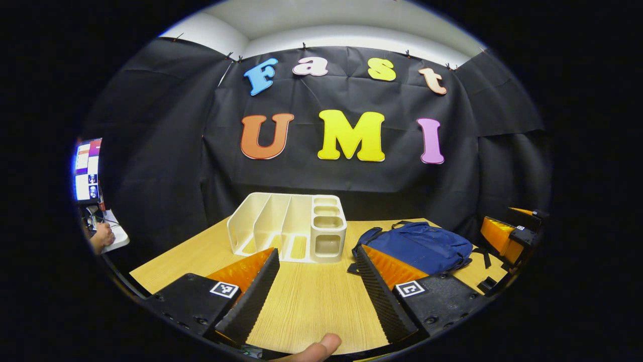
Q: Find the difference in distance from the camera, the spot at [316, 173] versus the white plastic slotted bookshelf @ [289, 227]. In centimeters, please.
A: 22.9 cm
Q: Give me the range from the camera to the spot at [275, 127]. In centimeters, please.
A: 78.8 cm
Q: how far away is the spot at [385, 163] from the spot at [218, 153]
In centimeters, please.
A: 93.8 cm
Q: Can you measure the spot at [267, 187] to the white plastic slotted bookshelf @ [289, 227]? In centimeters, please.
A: 33.4 cm
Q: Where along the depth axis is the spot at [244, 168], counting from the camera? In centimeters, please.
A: 80.5 cm
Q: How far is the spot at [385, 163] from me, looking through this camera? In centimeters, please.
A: 76.8 cm
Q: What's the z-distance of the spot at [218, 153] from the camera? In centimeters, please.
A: 78.6 cm
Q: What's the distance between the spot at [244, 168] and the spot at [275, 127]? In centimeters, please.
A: 30.2 cm
